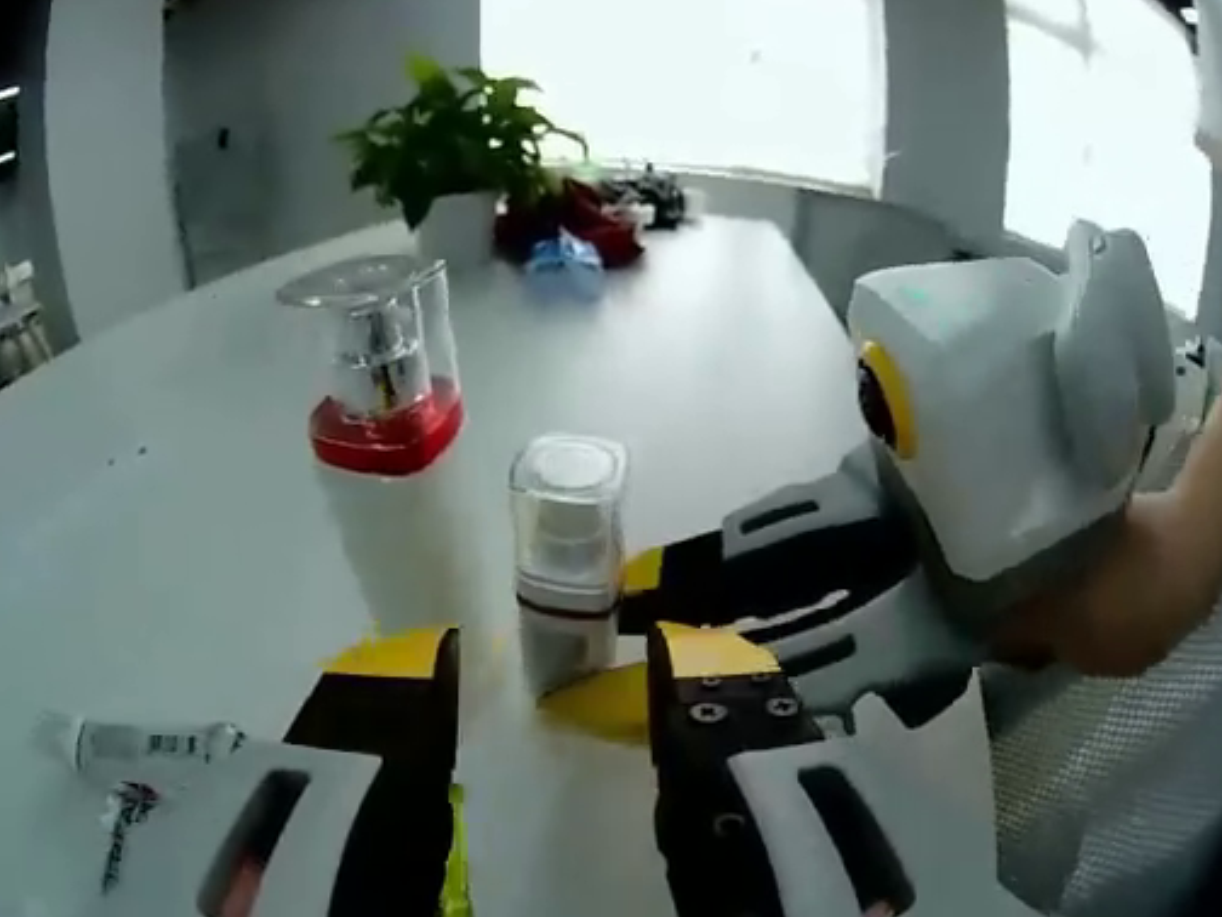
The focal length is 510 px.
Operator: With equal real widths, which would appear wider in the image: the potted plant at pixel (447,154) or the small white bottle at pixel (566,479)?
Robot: the small white bottle
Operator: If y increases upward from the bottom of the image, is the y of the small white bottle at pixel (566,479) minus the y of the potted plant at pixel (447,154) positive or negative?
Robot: negative
